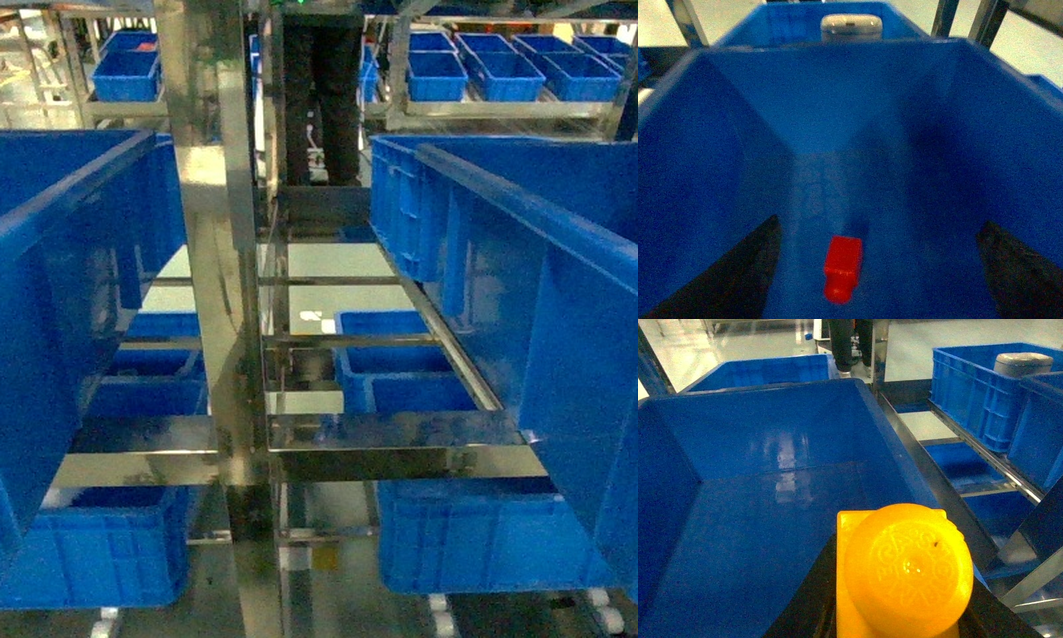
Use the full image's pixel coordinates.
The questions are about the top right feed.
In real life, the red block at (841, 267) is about 6cm long.
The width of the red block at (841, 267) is 3cm.
